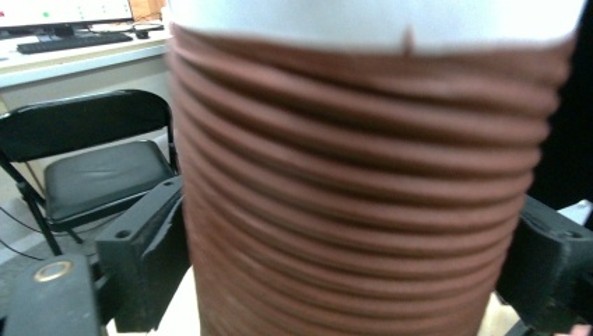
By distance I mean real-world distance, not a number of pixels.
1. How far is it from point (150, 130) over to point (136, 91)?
roughly 0.18 meters
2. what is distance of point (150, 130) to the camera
roughly 0.99 meters
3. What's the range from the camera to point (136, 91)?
roughly 0.84 meters
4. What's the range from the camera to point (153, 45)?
roughly 1.53 meters
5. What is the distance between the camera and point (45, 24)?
roughly 1.47 meters
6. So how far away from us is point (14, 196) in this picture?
roughly 1.27 meters
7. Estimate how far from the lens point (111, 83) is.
roughly 1.45 meters
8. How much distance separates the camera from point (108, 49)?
roughly 1.39 meters
